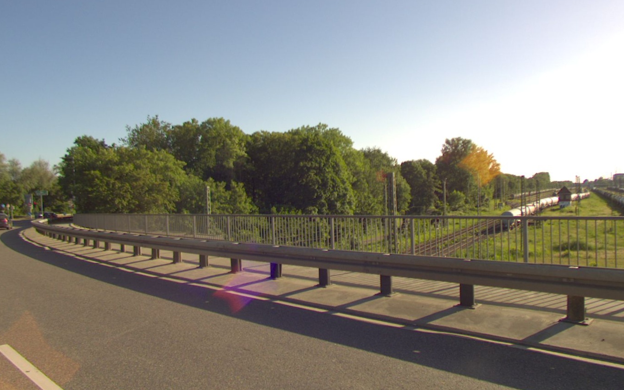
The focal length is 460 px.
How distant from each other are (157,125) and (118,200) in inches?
977

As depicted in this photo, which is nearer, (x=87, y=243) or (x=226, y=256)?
(x=226, y=256)

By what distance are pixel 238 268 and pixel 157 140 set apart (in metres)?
72.6

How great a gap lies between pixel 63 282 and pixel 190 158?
2793 inches

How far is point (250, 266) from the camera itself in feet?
34.1

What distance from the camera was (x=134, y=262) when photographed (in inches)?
491

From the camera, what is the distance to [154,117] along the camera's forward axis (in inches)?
3088

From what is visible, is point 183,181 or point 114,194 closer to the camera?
point 114,194

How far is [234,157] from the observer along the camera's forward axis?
3017 inches

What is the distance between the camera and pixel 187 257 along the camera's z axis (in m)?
12.7

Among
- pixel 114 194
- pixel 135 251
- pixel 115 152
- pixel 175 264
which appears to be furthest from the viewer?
pixel 115 152

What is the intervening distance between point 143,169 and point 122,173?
3266 millimetres

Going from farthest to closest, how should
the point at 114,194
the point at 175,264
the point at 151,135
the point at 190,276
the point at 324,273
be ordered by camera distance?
the point at 151,135 > the point at 114,194 > the point at 175,264 > the point at 190,276 > the point at 324,273

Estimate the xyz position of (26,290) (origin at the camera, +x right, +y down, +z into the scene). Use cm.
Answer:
(-560, 183, 893)

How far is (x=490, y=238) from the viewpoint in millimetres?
8673

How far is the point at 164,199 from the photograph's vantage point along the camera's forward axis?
59.1 m

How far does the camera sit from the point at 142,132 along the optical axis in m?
80.1

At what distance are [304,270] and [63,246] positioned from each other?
1421cm

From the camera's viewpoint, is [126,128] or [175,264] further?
[126,128]

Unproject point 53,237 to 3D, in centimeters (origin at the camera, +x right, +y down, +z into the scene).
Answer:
(-1291, 207, 2276)

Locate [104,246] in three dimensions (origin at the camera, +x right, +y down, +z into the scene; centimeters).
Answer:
(-708, 171, 1558)

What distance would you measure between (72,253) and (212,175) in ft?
207

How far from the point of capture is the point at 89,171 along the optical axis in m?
60.9
